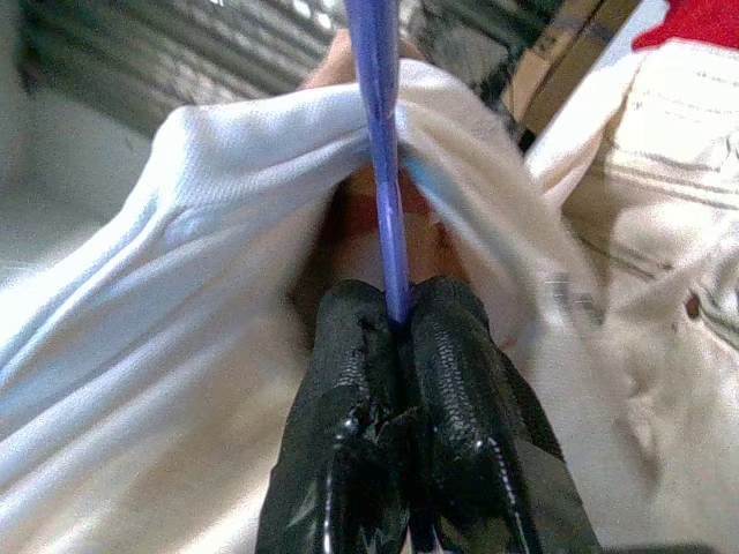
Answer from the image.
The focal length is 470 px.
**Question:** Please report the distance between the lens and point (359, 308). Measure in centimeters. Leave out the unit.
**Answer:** 7.8

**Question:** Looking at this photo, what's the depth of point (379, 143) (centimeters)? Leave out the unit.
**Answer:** 8.3

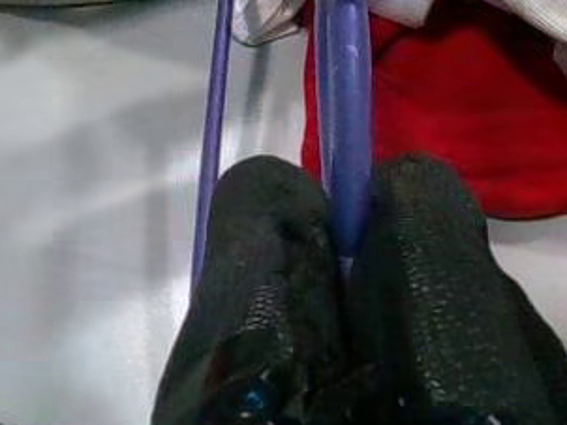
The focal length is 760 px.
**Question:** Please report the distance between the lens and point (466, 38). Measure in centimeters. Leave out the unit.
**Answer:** 19.3

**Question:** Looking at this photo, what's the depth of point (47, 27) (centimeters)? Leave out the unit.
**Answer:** 29.1

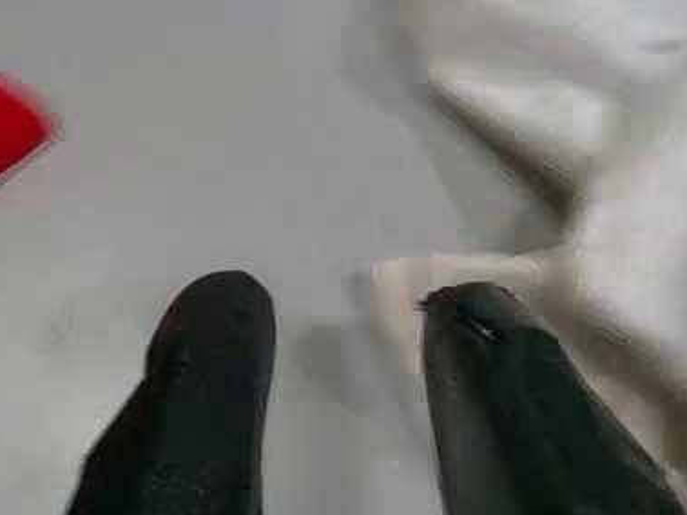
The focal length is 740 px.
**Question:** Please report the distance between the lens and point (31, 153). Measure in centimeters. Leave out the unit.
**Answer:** 20.8

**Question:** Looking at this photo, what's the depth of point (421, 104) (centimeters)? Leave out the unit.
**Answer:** 23.7

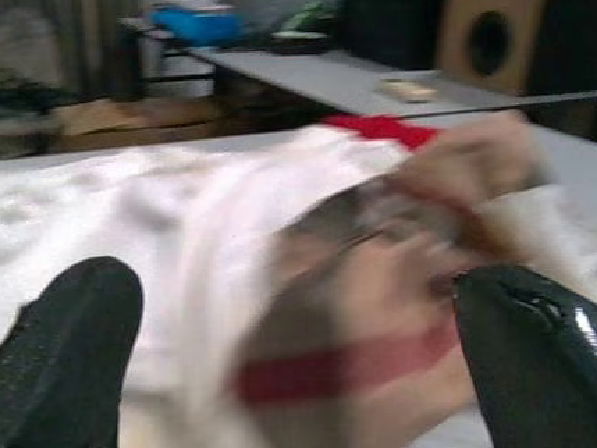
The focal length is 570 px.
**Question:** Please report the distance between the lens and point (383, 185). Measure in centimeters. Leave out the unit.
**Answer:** 30.1

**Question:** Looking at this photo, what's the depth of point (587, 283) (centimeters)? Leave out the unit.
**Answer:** 26.2

